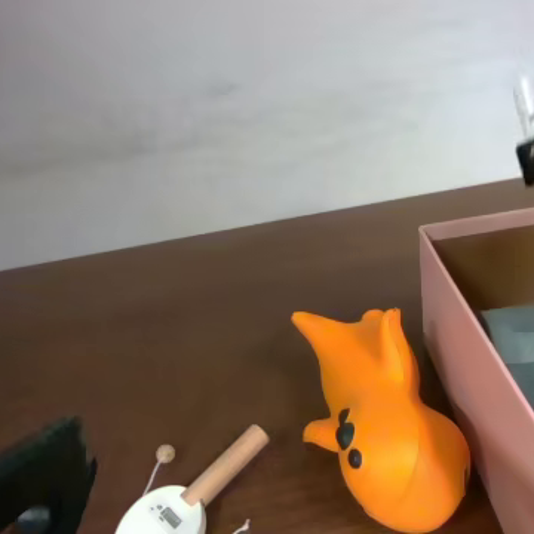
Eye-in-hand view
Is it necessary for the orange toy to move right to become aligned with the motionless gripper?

No.

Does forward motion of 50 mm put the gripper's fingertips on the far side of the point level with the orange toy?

No.

